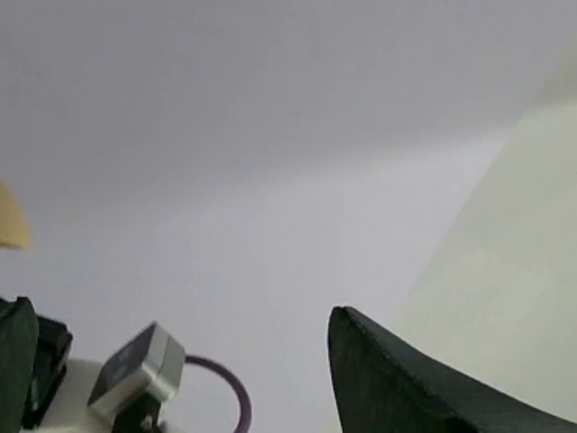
(1) need distance the spot at (508, 324) to the spot at (490, 100)
Answer in millimetres.
Solution: 350
(2) Determine whether the spot at (508, 324) is positioned at a distance of less than 2000 millimetres from the camera. (yes/no)
Solution: yes
(3) Let me know the depth of the spot at (177, 247). Answer in millimetres.
Solution: 726
(4) How far back from the lens is the spot at (333, 55) (millimetres)?
Solution: 702
